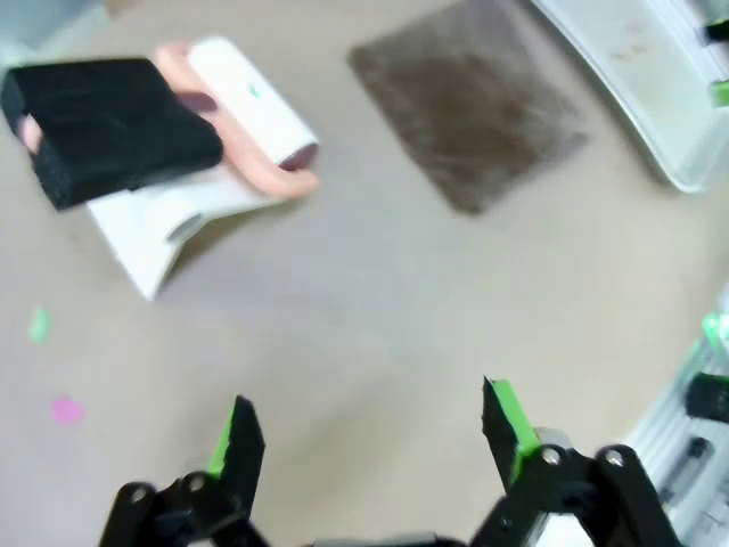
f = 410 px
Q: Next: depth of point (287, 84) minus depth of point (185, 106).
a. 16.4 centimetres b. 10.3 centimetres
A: b
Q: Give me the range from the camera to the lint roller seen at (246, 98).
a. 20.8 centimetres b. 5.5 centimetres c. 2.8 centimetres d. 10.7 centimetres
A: a
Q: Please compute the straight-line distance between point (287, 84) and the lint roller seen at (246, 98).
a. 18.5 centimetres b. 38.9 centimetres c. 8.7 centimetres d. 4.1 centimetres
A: c
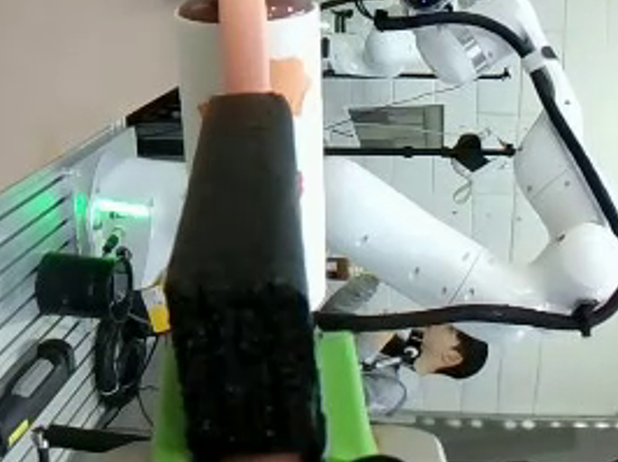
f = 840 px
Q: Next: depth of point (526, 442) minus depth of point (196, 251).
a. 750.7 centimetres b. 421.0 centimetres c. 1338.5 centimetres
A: b
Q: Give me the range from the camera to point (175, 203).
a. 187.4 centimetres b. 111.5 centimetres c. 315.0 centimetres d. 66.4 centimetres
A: b
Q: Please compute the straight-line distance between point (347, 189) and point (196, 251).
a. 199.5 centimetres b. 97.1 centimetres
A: b
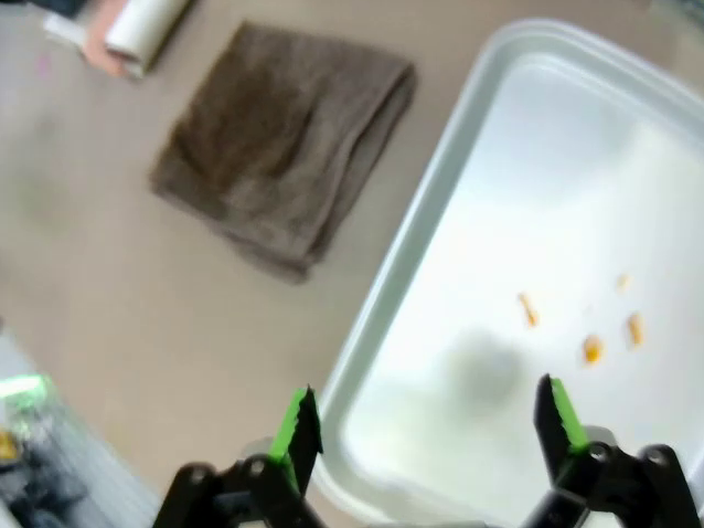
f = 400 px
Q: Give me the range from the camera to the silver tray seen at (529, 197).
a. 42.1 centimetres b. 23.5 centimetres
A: b
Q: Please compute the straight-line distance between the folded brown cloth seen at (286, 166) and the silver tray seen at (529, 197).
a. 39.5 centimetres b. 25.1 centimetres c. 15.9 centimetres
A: c
